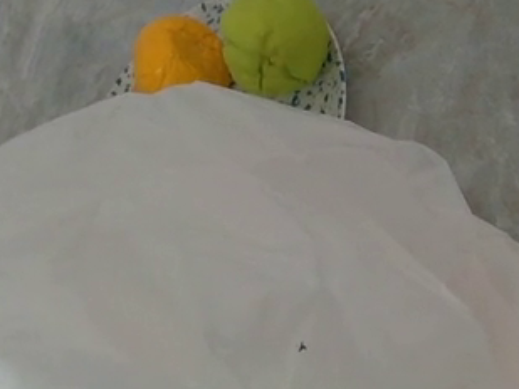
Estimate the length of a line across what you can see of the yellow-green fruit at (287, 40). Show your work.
Actual size ≈ 6.1 cm
Endpoints: (224, 40), (328, 40)
Size in pixels = 328 − 224 = 104 px
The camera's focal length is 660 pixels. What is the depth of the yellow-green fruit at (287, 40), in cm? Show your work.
Distance from the camera = focal length × actual size ÷ size in pixels = 660 × 6.1 ÷ 104 = 38.7 cm
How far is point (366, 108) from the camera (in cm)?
40.0
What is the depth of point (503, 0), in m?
0.37
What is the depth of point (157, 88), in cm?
41.9
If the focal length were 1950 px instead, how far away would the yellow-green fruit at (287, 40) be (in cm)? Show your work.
Distance from the camera = focal length × actual size ÷ size in pixels = 1950 × 6.1 ÷ 104 = 114.4 cm
